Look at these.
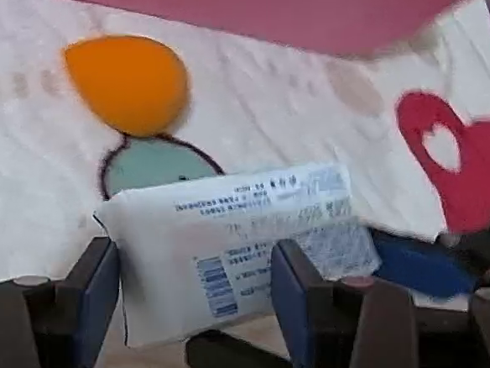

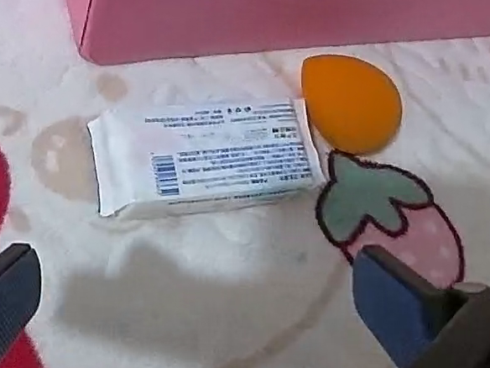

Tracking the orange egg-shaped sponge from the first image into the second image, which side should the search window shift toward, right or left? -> right
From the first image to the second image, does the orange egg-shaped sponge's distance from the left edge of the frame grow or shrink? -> grow
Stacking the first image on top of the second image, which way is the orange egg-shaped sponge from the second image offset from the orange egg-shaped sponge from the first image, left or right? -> right
